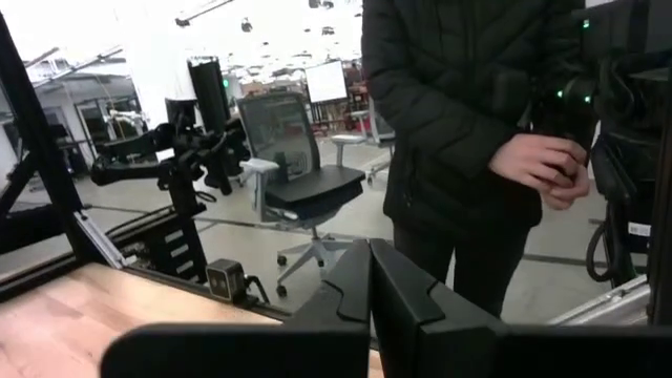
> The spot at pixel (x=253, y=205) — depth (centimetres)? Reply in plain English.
Roughly 198 cm from the viewpoint.
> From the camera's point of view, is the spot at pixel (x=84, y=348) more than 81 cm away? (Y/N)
N
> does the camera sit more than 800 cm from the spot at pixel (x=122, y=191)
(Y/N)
N
